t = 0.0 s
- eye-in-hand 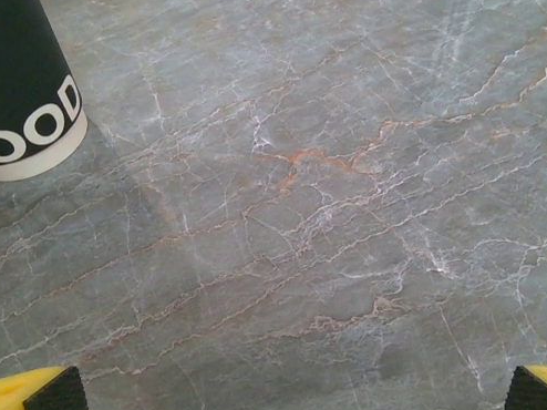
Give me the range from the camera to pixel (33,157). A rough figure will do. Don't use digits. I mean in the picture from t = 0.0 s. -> Twenty centimetres.
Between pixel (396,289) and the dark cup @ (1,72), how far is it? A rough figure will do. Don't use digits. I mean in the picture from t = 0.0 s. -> Seventeen centimetres.
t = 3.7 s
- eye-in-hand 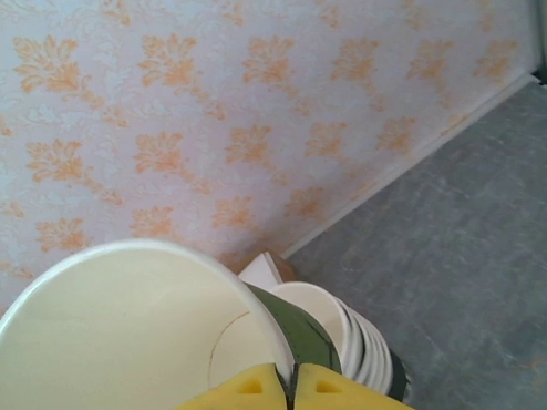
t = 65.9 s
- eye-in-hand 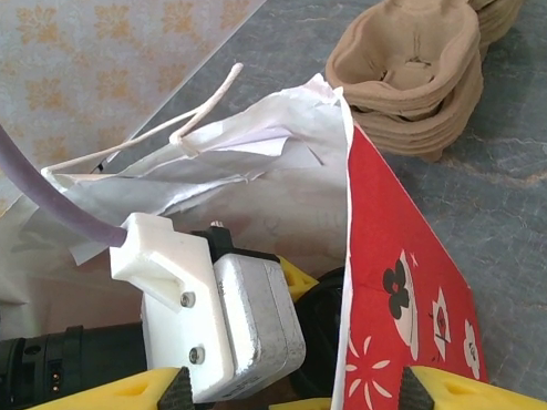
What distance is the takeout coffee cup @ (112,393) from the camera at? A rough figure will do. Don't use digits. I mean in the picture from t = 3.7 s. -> Fourteen centimetres.
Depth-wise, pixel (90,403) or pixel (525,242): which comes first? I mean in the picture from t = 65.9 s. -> Pixel (90,403).
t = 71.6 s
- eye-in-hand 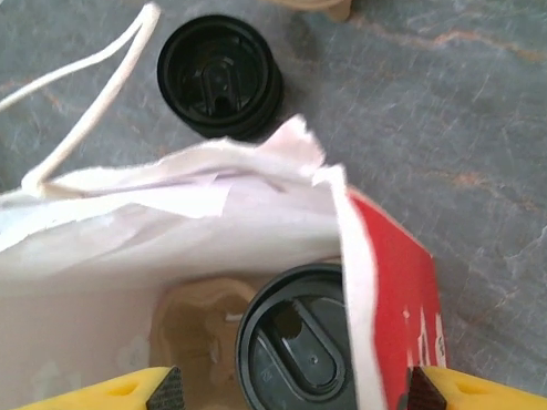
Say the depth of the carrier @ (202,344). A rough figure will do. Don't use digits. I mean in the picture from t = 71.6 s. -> Thirty-five centimetres.
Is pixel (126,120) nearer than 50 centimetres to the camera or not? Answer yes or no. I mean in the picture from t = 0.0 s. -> Yes.
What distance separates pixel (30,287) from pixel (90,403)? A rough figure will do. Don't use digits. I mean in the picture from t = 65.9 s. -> Seventeen centimetres.
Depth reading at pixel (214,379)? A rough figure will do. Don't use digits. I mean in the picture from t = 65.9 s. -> Thirteen centimetres.
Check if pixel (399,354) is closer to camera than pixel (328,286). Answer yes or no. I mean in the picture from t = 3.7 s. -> Yes.
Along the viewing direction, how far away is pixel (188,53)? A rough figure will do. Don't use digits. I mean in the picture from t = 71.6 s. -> Thirty-five centimetres.
